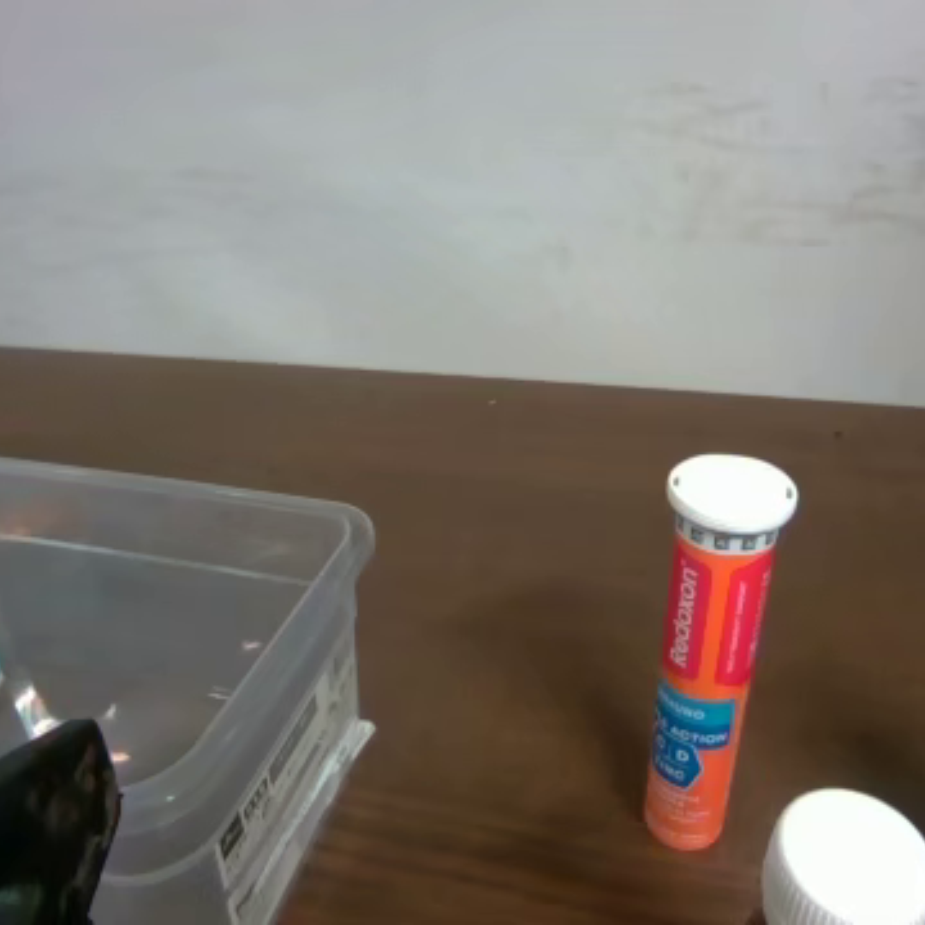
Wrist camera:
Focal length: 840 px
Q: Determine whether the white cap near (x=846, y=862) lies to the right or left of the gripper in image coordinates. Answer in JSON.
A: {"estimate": "right"}
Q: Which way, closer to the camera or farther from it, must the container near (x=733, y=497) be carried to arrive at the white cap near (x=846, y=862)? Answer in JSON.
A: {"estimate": "closer"}
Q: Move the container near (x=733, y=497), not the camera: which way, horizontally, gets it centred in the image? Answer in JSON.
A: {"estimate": "left"}
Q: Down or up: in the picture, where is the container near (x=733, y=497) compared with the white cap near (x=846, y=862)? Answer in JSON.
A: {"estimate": "up"}
